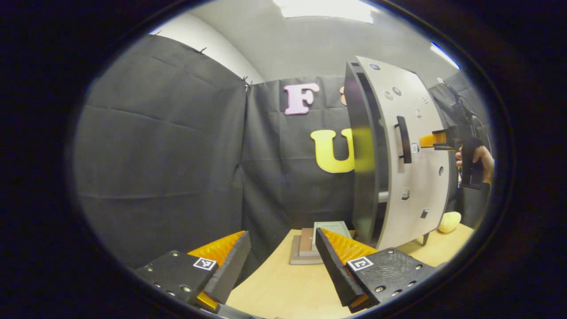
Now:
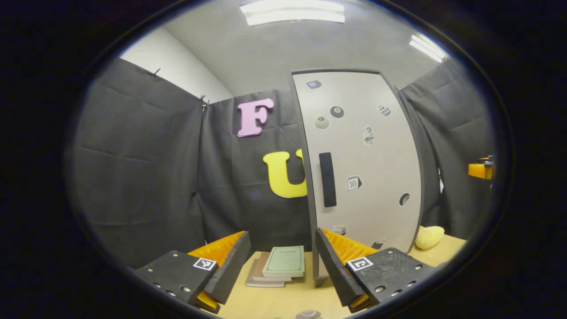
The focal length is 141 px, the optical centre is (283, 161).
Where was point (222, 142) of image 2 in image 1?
[269, 118]
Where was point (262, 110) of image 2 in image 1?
[308, 92]
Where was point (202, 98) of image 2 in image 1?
[244, 79]
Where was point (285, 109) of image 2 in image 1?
[329, 94]
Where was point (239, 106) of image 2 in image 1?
[285, 87]
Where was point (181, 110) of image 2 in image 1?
[227, 86]
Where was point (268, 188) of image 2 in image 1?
[314, 162]
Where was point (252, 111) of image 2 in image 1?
[299, 93]
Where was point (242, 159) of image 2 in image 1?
[290, 135]
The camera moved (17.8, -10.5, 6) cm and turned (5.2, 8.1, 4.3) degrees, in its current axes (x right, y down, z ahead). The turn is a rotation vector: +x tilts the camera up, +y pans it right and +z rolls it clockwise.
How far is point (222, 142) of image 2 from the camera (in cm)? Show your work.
In image 1: (269, 118)
Lens distortion: too large to triangulate
Depth ≈ 100.5 cm
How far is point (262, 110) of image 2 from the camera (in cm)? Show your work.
In image 1: (308, 92)
Lens distortion: too large to triangulate
Depth ≈ 104.7 cm
